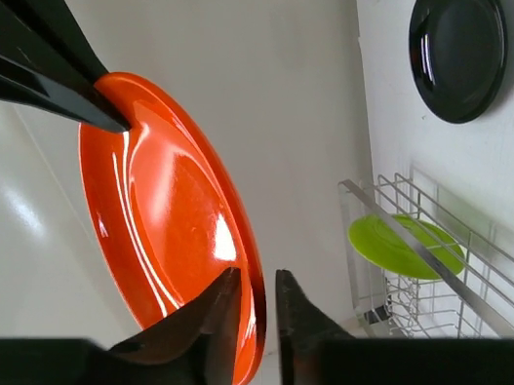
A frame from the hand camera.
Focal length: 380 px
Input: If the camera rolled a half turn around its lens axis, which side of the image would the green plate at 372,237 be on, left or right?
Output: left
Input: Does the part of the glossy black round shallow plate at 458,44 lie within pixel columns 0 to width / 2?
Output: no
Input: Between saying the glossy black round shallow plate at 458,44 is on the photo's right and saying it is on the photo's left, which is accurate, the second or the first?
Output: the first
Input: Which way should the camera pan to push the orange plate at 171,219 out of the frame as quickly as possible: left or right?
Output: right
